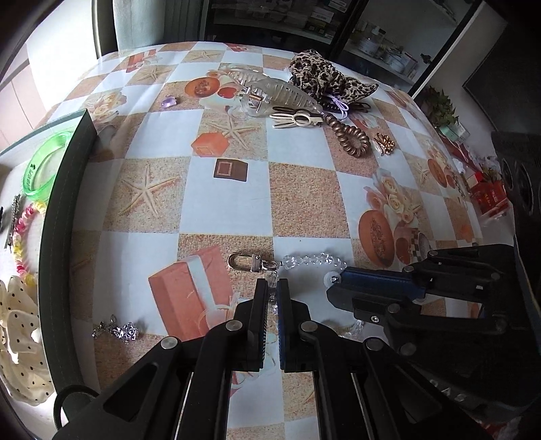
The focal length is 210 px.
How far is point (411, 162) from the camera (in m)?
0.226
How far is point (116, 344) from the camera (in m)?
0.088
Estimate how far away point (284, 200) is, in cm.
15.4
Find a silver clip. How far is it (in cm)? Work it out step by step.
Location: (258, 265)
Endpoints: (226, 260), (278, 265)
Span in the image = sqrt((278 - 226)^2 + (265 - 260)^2) = 52 px
True span ≈ 3.3 cm
Depth = focal length * true span / span in the image = 210 * 3.3 / 52 = 13.3 cm
